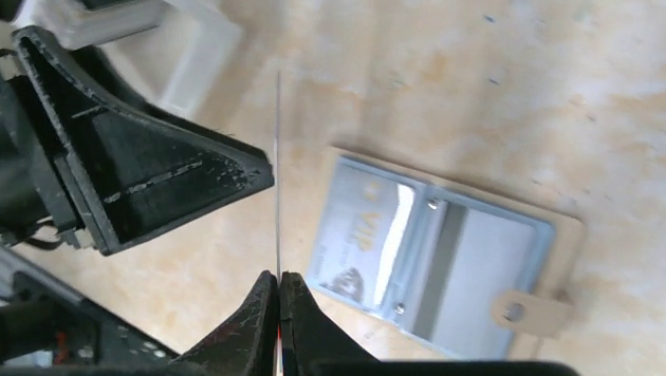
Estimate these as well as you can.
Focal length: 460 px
Where along the depth axis is the spot at x=613, y=333, counting from the camera (centimeters)? No need to be exact. Tell me briefly.

Maybe 24 centimetres.

From the camera, how far is the spot at x=166, y=218 (centimeters)? No need to be exact. Tell me briefly.

Around 21 centimetres.

What is the true 3D distance from the spot at x=613, y=333 to the spot at x=631, y=243 (centimeters)? No need to be exact. Tell me briefly.

About 5 centimetres apart.

Is the distance from the camera to the spot at x=152, y=161 smaller than the distance from the camera to the spot at x=608, y=358? (yes/no)

yes

How far back from the spot at x=631, y=243 is the spot at x=456, y=184 along the optical axis (centimeters)? No need to be exact. Tell me briefly.

4 centimetres more distance.

